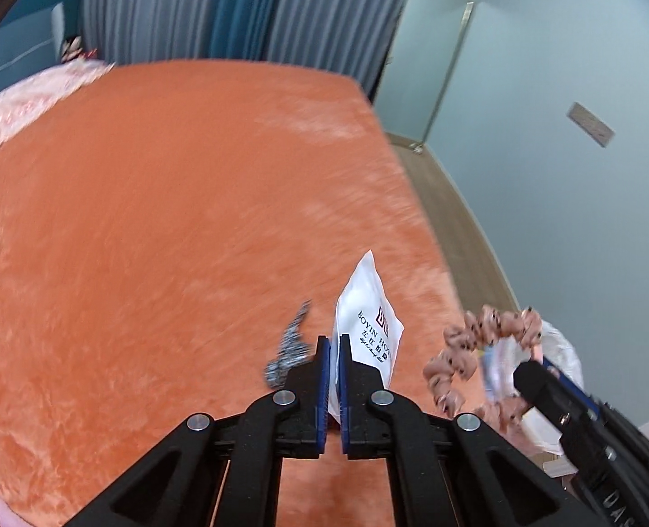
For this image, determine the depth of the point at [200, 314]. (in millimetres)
301 mm
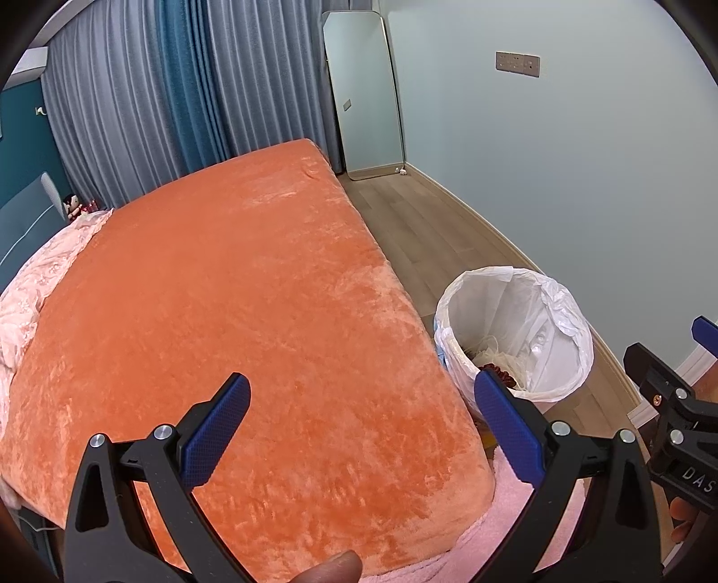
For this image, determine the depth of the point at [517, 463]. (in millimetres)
65 mm
